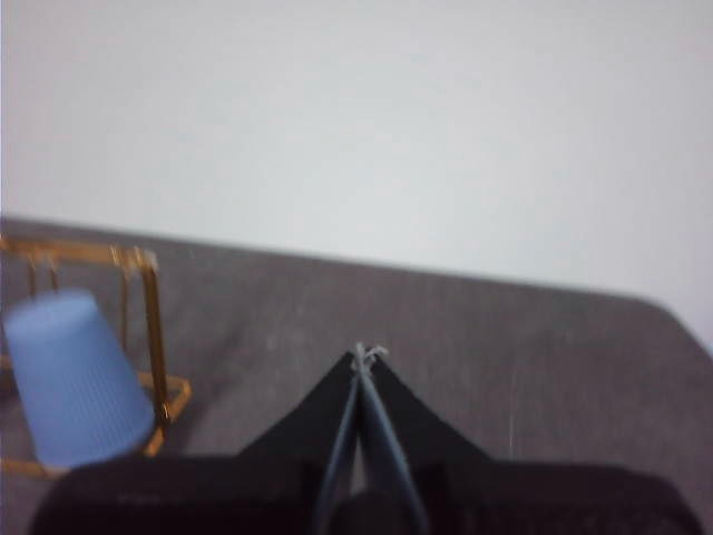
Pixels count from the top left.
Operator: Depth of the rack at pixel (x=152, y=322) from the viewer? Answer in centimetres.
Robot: 39.7 cm
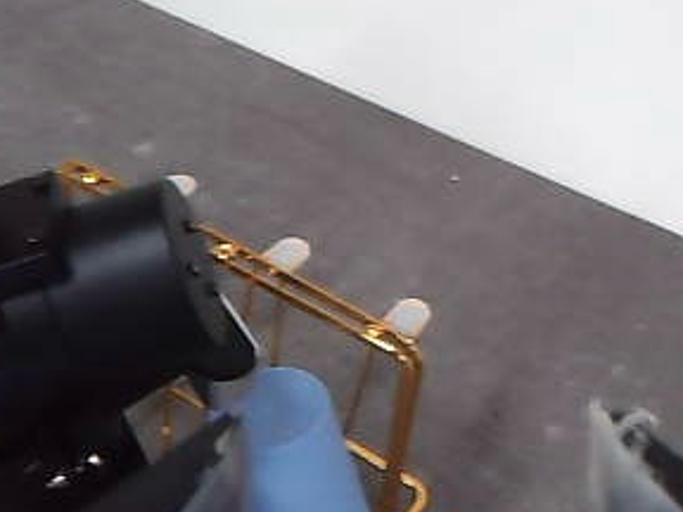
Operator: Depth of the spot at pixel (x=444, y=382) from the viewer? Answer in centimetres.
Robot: 71.9 cm
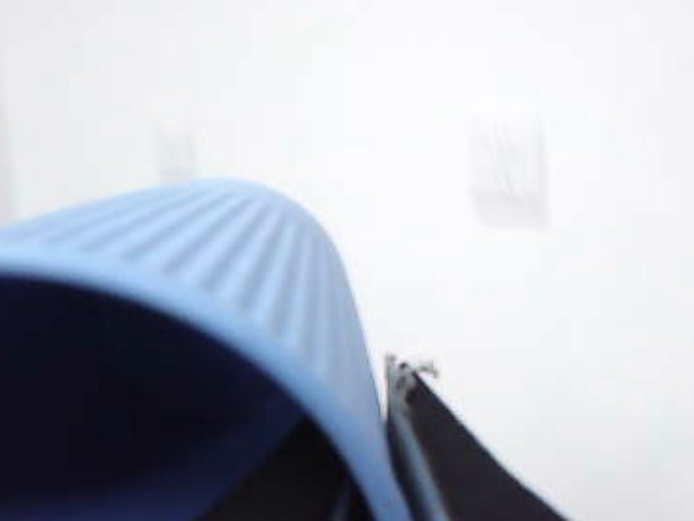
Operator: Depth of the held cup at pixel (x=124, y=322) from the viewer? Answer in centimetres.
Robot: 18.5 cm
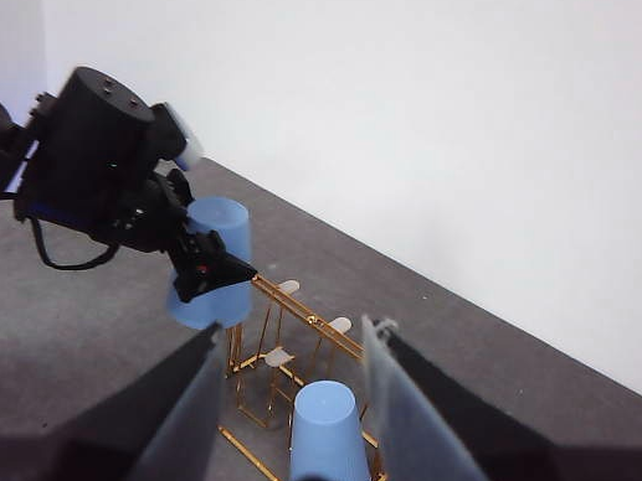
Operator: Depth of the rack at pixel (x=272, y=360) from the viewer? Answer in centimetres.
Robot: 56.4 cm
